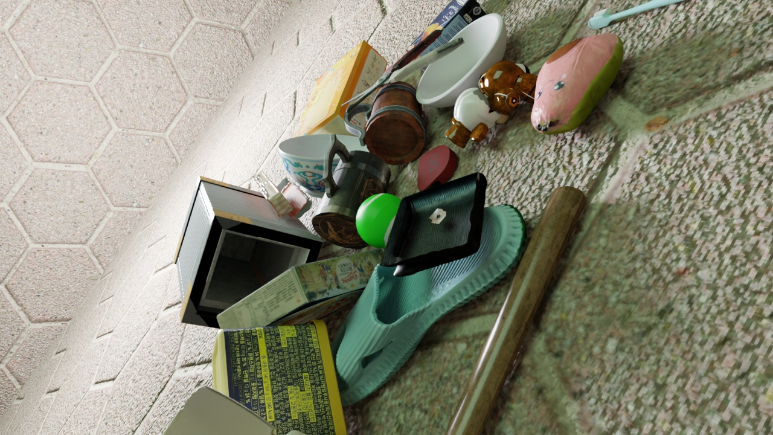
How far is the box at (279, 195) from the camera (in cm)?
83.2
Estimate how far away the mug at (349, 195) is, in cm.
72.6
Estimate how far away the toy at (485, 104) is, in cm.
62.9
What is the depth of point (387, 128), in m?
0.740
